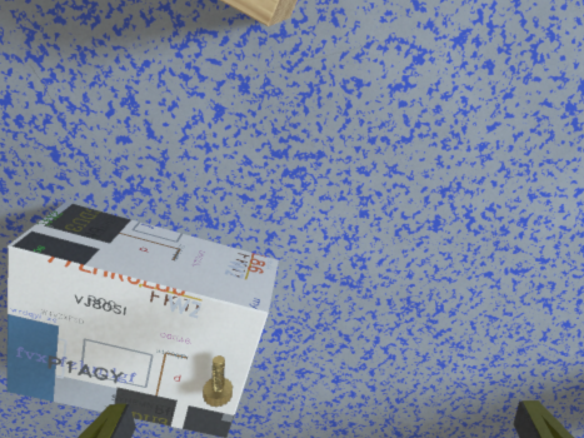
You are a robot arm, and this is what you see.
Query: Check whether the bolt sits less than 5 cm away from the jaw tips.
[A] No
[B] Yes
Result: [A]
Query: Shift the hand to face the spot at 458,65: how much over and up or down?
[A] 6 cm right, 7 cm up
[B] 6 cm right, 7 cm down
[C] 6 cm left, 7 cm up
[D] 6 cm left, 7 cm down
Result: [A]
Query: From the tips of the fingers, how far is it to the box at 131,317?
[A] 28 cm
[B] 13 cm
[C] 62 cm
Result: [B]
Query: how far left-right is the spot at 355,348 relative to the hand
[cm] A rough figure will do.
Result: 2 cm right
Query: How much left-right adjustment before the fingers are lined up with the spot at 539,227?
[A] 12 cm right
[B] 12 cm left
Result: [A]
